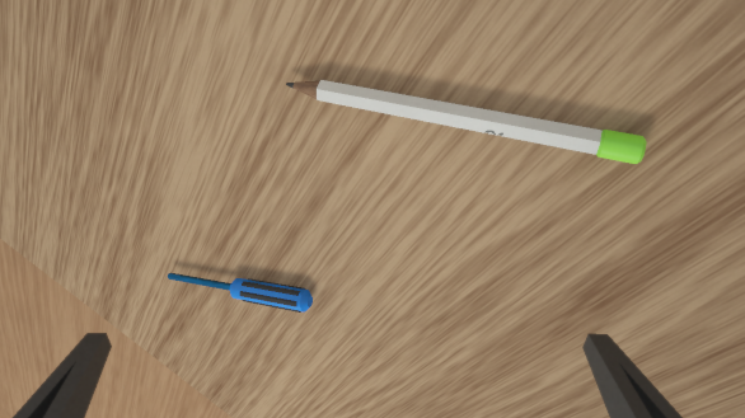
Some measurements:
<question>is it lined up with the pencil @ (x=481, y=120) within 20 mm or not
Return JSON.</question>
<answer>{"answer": false}</answer>
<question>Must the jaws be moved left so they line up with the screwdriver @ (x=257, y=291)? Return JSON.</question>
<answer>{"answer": true}</answer>
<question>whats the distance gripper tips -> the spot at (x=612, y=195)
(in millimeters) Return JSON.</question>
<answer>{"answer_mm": 128}</answer>
